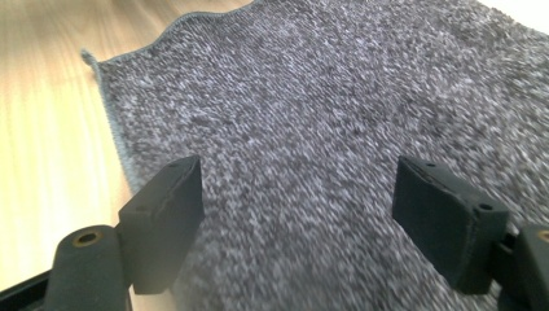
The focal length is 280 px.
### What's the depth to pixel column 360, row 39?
20.0 centimeters

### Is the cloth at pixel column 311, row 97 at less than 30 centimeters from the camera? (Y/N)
Y

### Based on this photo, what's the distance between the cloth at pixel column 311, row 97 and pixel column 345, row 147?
4.0 centimeters

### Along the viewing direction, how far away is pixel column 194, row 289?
11.9 centimeters

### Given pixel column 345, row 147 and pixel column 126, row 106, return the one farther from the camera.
Pixel column 126, row 106

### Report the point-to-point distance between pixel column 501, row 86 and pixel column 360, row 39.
9.1 centimeters

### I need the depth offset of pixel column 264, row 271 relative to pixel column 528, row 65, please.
-5.5 centimeters

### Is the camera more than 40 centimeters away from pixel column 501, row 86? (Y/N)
N

